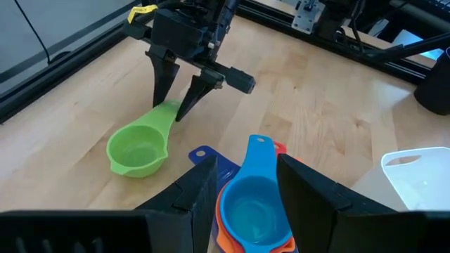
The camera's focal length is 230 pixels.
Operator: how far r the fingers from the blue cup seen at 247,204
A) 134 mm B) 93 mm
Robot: A
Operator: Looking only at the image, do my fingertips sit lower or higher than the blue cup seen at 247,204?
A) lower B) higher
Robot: B
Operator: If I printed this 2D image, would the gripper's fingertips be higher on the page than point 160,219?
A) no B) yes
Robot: B
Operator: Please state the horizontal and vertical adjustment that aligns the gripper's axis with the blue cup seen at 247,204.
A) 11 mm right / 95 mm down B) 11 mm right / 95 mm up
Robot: A
